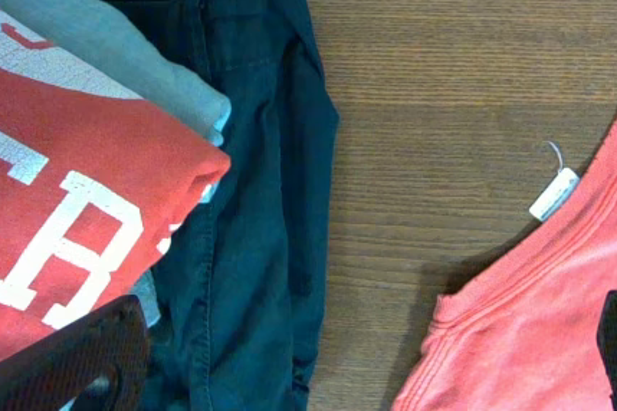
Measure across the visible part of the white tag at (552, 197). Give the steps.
True span: about 3.1 cm
Endpoints: (537, 217), (573, 172)
Apparent span = sqrt((573 - 537)^2 + (217 - 172)^2) = 58 px
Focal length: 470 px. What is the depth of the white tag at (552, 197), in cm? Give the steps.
Depth = focal length * true span / apparent span = 470 * 3.1 / 58 = 25.1 cm
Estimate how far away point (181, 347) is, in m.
0.217
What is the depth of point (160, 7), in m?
0.227
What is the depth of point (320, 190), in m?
0.250
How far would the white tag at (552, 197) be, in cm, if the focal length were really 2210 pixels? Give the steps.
Depth = focal length * true span / apparent span = 2210 * 3.1 / 58 = 118.1 cm
